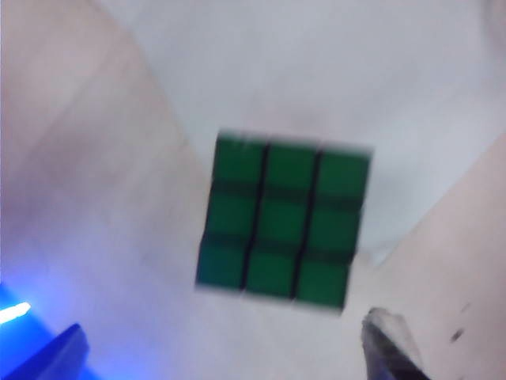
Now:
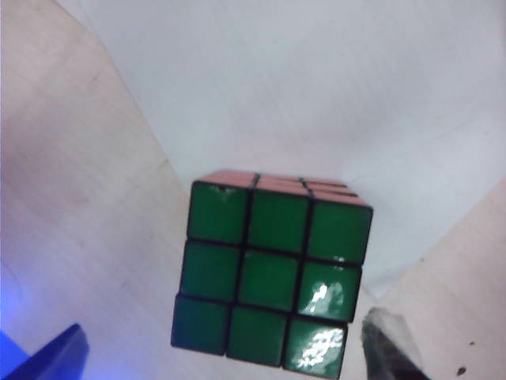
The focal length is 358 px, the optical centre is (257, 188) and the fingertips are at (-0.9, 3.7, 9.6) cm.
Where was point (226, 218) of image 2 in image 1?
[245, 169]
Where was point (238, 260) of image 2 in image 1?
[255, 204]
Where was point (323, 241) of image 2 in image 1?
[328, 187]
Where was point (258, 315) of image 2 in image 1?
[272, 255]
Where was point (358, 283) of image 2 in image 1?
[359, 222]
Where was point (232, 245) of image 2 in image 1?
[250, 193]
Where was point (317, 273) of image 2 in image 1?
[323, 215]
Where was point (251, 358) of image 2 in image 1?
[266, 290]
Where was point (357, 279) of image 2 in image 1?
[356, 220]
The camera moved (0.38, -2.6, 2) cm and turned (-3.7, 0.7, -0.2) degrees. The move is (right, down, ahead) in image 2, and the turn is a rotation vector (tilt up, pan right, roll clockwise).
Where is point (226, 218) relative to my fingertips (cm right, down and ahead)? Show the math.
Match in image 1: (245, 169)
Lens distortion: small
With the camera's turn undone = (245, 169) rotated by (3.7, -0.7, 0.2) degrees = (241, 146)
Disparity in y = 146 - 218 = -72 px
Pixels from centre = 146 - 188 = -42 px
Depth = (focal length * move down - pixels from centre * move ahead) / disparity = (358 * (-2.6) - (-42) * 2) / (-72) = (-930.8 - (-84)) / (-72) = -846.8 / (-72) = 11.8 cm
Right of the camera = (x - centre x) * depth / focal length = (226 - 257) * 11.8 / 358 = -1.0 cm
Down from the camera = (y - centre y) * depth / focal length = (218 - 188) * 11.8 / 358 = 1.0 cm
From the fingertips = (right, down, depth) - fingertips = (-1.0, 1.0, 11.8) - (-0.9, 3.7, 9.6) = (-0.1, -2.7, 2.2) cm
Is that point where the fingertips would close? no
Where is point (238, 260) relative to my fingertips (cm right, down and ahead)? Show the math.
Match in image 1: (255, 204)
Lens distortion: small
With the camera's turn undone = (255, 204) rotated by (3.7, -0.7, 0.2) degrees = (251, 181)
Disparity in y = 181 - 260 = -79 px
Pixels from centre = 181 - 188 = -7 px
Depth = (focal length * move down - pixels from centre * move ahead) / disparity = (358 * (-2.6) - (-7) * 2) / (-79) = (-930.8 - (-14)) / (-79) = -916.8 / (-79) = 11.6 cm
Right of the camera = (x - centre x) * depth / focal length = (238 - 257) * 11.6 / 358 = -0.6 cm
Down from the camera = (y - centre y) * depth / focal length = (260 - 188) * 11.6 / 358 = 2.3 cm
From the fingertips = (right, down, depth) - fingertips = (-0.6, 2.3, 11.6) - (-0.9, 3.7, 9.6) = (0.3, -1.4, 2.0) cm
Is that point where the fingertips would close? no
